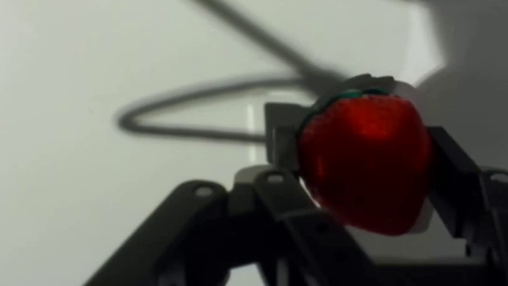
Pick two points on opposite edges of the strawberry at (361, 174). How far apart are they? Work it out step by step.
True span ≈ 4.3 cm
Opposite edges: (356, 227), (371, 94)
Span in pixels = √((371 − 356)² + (227 − 94)²) = 134 px
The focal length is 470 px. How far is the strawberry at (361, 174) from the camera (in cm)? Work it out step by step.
Distance = focal length × true span ÷ span in pixels = 470 × 4.3 ÷ 134 = 15.1 cm
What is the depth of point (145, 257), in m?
0.09
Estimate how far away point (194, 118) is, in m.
0.19
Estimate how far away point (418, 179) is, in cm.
14.5
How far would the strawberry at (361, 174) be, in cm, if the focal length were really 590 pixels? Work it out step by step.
Distance = focal length × true span ÷ span in pixels = 590 × 4.3 ÷ 134 = 18.9 cm
